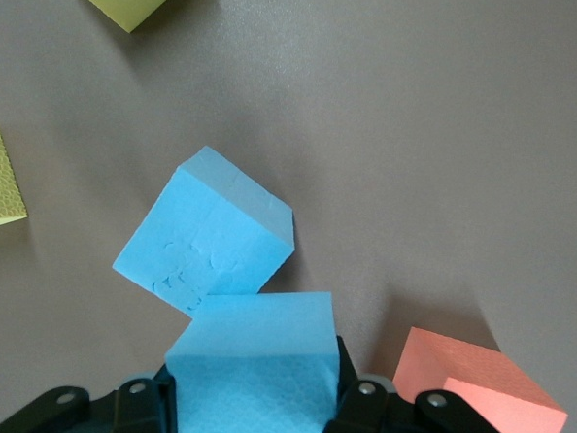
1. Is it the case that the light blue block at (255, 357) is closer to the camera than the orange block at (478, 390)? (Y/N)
Y.
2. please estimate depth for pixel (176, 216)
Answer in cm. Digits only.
16.6
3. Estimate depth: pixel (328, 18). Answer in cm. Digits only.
21.8
